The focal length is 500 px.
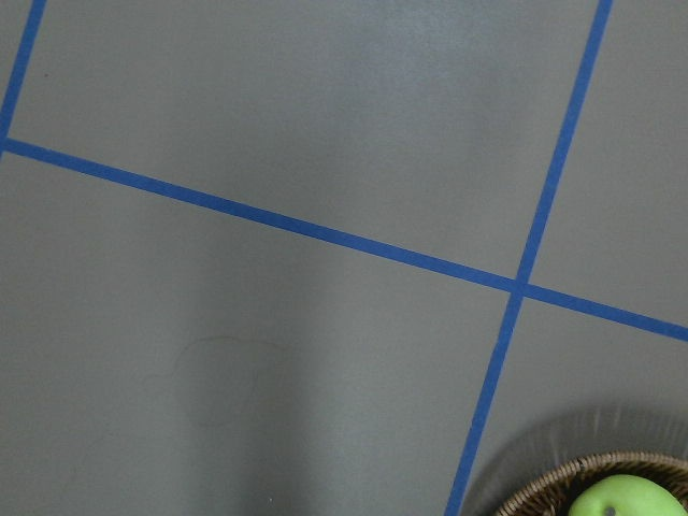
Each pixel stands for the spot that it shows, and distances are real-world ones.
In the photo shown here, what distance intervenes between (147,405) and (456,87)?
1.078 ft

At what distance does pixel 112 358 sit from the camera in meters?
0.369

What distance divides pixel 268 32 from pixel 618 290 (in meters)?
0.321

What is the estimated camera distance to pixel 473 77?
364 mm

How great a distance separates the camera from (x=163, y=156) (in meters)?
0.365

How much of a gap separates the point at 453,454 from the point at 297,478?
0.387ft

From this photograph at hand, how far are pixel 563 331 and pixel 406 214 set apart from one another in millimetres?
146

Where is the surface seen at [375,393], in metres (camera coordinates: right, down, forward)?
(0.023, 0.103, 0.370)

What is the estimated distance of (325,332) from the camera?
0.369 m

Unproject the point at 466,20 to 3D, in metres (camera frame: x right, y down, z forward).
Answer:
(0.089, -0.173, 0.363)

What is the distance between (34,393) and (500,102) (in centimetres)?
40.8

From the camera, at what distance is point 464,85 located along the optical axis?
36.4cm

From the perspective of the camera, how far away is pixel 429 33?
0.363 meters

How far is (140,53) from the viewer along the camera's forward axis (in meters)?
0.364

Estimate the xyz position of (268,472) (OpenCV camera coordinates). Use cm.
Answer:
(-5.7, 16.2, 37.1)

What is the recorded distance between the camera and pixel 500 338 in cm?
36.9

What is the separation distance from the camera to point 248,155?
366mm

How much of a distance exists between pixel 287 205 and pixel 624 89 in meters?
0.262
